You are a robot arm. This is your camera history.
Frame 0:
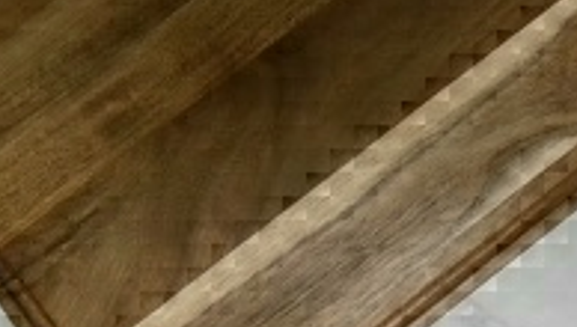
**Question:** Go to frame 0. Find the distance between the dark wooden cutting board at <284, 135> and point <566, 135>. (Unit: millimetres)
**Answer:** About 145 millimetres.

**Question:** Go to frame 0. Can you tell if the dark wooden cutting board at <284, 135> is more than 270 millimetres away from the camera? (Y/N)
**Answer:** Y.

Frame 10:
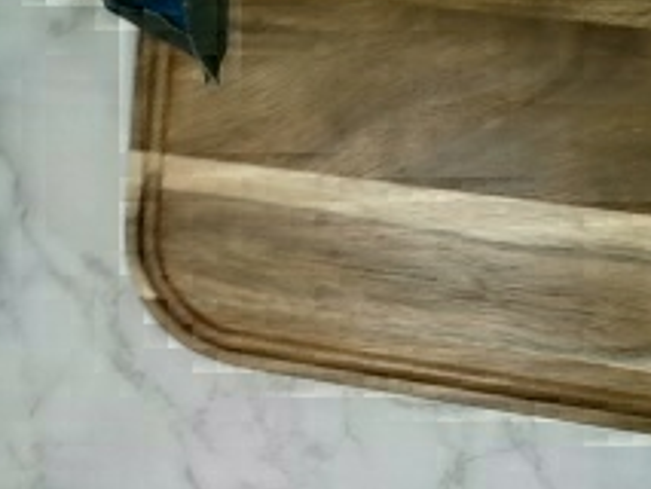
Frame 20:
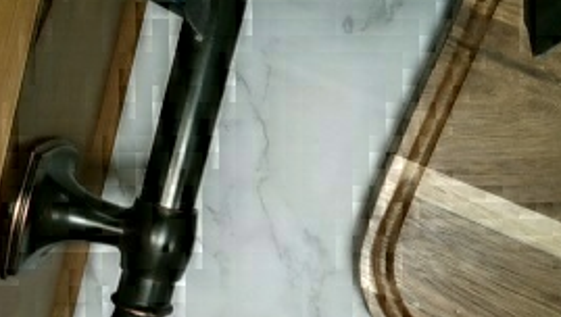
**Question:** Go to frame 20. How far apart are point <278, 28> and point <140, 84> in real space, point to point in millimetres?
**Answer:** About 73 millimetres.

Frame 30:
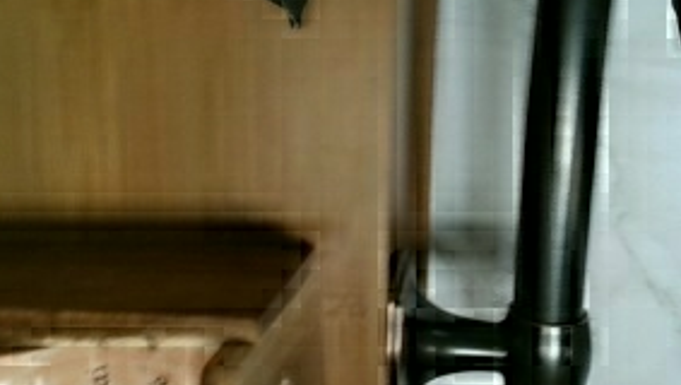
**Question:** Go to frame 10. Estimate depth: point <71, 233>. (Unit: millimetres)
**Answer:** About 422 millimetres.

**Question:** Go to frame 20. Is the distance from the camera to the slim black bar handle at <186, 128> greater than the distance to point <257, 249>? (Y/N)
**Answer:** N.

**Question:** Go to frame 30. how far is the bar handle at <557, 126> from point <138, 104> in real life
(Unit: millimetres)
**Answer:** About 115 millimetres.

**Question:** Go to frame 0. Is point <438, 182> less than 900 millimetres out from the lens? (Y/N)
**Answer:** Y.

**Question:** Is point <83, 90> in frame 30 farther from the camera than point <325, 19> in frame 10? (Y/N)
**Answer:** N.

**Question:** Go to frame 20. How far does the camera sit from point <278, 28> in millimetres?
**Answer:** About 312 millimetres.

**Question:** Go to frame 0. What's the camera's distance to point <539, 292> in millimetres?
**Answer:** About 470 millimetres.

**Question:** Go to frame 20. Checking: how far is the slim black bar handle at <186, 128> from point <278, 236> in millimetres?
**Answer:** About 104 millimetres.

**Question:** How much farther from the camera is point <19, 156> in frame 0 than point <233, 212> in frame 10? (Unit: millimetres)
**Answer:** 72 millimetres.

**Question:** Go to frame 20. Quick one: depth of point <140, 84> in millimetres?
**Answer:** About 312 millimetres.

